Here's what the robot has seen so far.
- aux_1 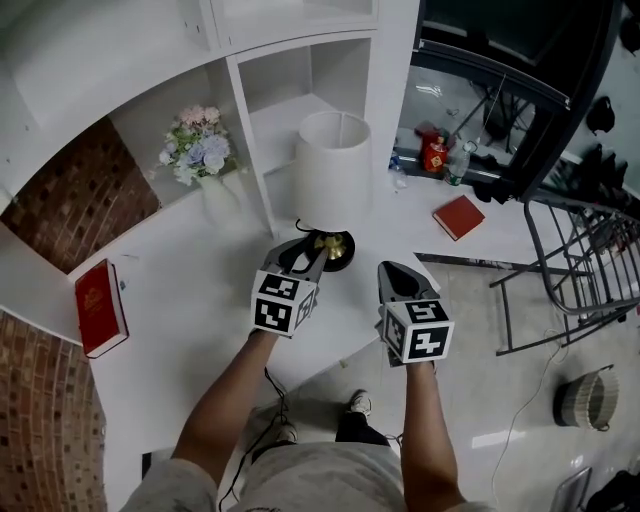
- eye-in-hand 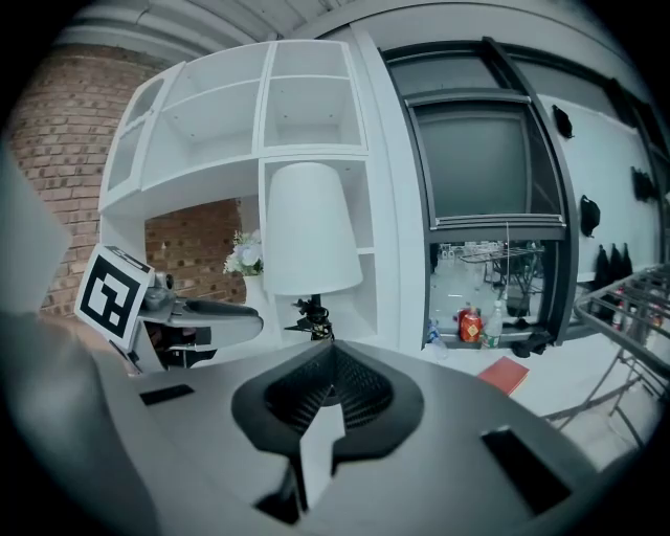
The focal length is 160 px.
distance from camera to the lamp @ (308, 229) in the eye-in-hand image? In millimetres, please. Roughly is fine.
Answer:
around 184 mm
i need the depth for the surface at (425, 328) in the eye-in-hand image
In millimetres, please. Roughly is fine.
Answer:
around 739 mm
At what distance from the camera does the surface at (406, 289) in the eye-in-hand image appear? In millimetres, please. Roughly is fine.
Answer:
around 572 mm
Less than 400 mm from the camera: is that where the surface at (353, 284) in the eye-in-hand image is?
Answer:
yep
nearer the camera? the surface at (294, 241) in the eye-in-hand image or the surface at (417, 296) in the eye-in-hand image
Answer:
the surface at (294, 241) in the eye-in-hand image
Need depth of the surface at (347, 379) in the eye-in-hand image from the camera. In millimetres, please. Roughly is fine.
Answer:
around 87 mm
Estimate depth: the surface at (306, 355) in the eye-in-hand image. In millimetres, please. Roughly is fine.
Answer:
around 85 mm
